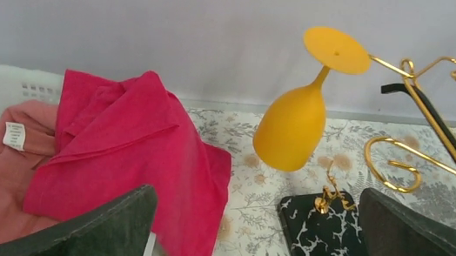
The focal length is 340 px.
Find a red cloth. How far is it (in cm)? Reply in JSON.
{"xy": [126, 135], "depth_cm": 41.7}
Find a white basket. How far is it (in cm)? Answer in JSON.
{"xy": [7, 85], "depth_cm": 43.4}
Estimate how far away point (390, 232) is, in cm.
11.3
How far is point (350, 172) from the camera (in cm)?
65.4
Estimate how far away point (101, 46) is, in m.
0.518
